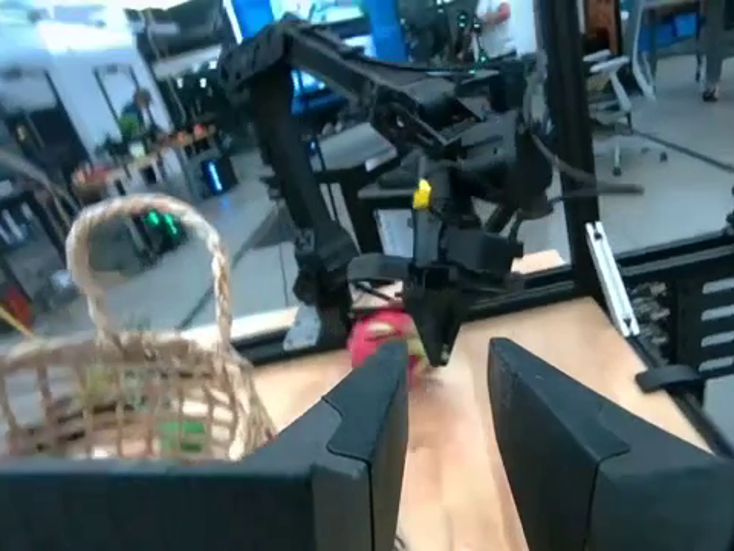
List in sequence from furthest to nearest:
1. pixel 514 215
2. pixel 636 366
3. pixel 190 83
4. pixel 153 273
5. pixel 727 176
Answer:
pixel 190 83 → pixel 153 273 → pixel 727 176 → pixel 636 366 → pixel 514 215

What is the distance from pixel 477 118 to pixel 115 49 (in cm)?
540.1

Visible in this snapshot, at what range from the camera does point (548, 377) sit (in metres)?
0.08

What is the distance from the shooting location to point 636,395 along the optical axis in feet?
1.56

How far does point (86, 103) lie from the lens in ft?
15.62

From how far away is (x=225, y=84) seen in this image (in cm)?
59.9

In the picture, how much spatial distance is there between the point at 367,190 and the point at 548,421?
1.21m

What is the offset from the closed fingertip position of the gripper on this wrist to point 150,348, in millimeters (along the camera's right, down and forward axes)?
(-190, 38, 297)

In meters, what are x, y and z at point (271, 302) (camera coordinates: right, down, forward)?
(-0.562, 0.161, 3.002)

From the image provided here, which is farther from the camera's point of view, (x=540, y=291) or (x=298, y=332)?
(x=298, y=332)

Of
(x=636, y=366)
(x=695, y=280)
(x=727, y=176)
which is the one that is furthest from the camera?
(x=727, y=176)

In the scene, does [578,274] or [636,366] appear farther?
[578,274]

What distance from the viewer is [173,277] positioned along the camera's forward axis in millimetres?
3915

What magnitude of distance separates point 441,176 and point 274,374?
40.0 centimetres

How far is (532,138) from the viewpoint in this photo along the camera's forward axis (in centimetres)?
42.5

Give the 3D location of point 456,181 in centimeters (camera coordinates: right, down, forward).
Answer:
(8.3, -8.6, 45.1)

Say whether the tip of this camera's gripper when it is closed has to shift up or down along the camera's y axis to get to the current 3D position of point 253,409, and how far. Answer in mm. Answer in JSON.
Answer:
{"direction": "down", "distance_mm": 62}

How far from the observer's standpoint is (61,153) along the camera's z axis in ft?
15.32

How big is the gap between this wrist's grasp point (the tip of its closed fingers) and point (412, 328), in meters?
0.48

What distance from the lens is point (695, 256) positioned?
63.7cm

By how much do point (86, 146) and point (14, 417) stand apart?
203.21 inches

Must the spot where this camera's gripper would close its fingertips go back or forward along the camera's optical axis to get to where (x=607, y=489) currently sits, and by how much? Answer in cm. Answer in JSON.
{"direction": "back", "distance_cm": 5.3}

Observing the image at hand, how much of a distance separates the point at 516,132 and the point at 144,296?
12.294 feet

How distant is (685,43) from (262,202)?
463.6cm

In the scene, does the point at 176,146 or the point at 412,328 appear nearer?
the point at 412,328

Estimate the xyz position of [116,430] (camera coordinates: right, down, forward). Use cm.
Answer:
(-23.0, 14.4, 47.1)

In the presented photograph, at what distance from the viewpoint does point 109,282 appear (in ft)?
13.43
